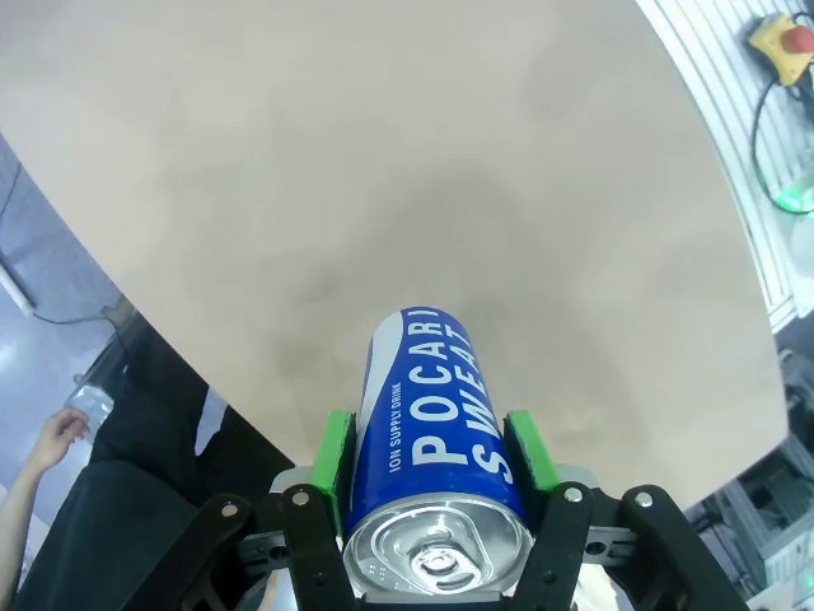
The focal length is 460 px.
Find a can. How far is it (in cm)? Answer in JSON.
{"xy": [436, 514], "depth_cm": 10.0}
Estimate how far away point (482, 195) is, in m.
0.407
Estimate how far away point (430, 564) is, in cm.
10.2
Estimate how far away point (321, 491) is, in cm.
10.3
